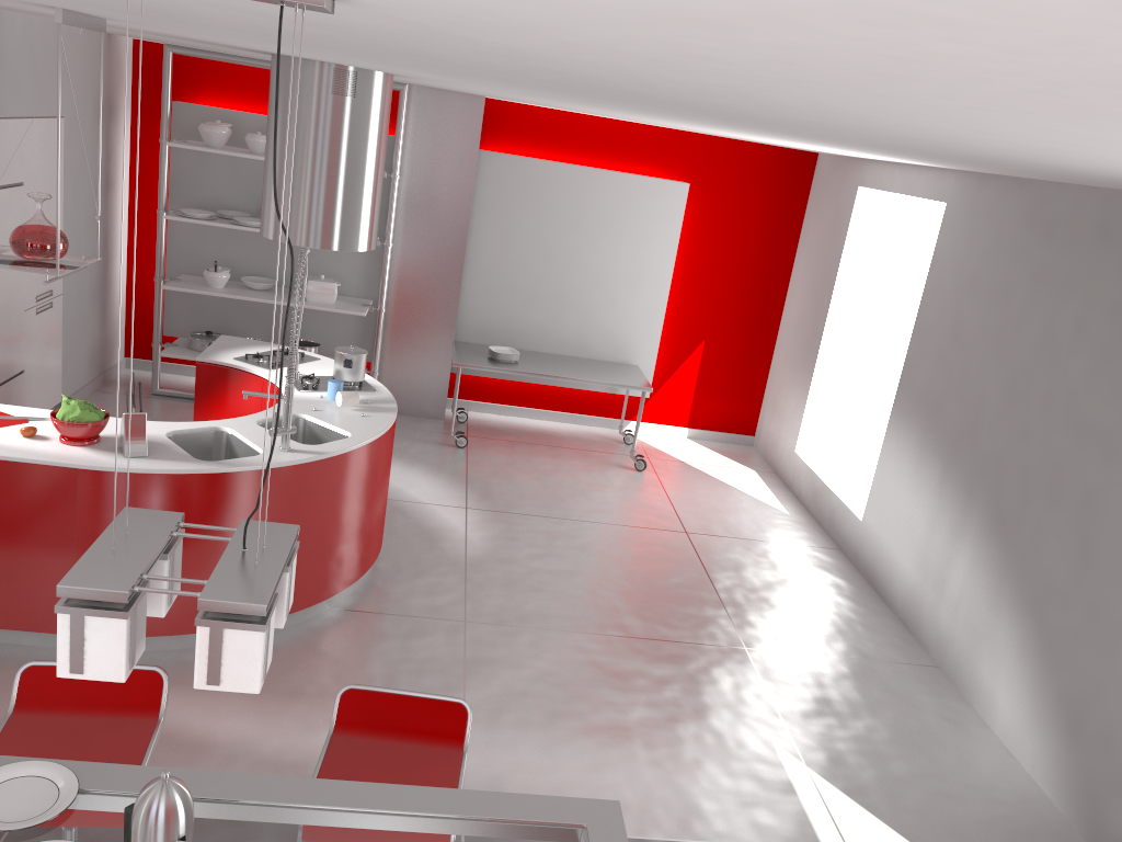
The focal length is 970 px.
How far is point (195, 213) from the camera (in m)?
7.096
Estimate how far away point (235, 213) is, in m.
7.334
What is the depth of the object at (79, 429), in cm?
416.4
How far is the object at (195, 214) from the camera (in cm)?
712.0
